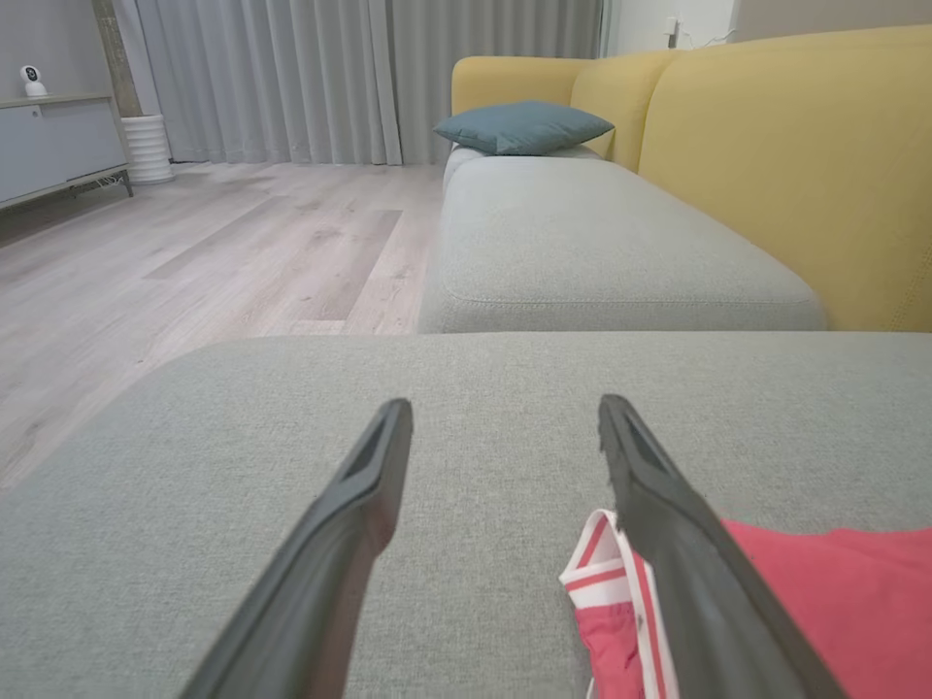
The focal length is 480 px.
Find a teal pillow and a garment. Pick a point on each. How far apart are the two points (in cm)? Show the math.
Teal pillow: at (523, 126), depth ≈ 155.8 cm
Garment: at (901, 611), depth ≈ 15.8 cm
Offset in the image plane ≈ 89.4 cm
Depth offset = 155.8 − 15.8 = 140.0 cm
Straight-line distance = √(offset in the image plane² + depth offset²) = √(89.4² + 140.0²) = 166.1 cm
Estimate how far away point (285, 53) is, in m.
3.109
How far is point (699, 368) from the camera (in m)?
0.381
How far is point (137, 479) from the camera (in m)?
0.278
